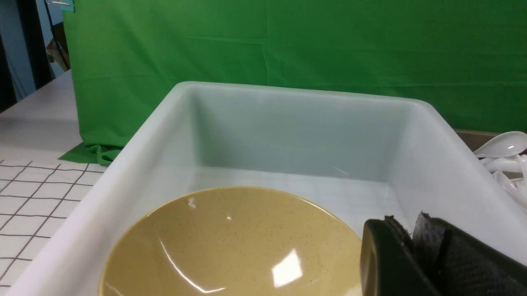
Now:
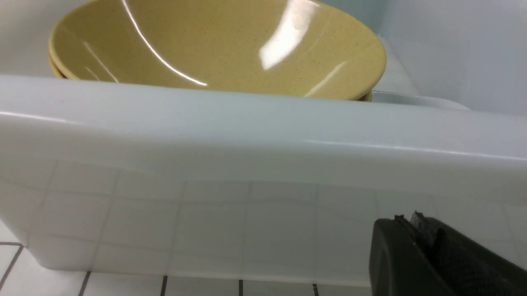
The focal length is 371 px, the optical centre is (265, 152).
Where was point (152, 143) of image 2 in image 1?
out of view
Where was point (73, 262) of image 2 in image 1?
out of view
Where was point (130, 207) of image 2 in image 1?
out of view
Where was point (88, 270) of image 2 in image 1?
out of view
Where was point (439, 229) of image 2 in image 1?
on the gripper
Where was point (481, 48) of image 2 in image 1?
hidden
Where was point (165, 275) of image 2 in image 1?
out of view
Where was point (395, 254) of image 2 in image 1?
on the gripper
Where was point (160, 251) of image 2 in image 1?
out of view
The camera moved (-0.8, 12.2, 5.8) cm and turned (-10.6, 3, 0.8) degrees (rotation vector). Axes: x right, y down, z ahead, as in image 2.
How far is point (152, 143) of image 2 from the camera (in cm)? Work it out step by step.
Same point in image 1: out of view, so can't triangulate
Depth by eye ~ 11.2 cm
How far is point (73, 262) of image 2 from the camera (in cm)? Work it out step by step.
Same point in image 1: out of view, so can't triangulate
Depth by eye ~ 21.8 cm
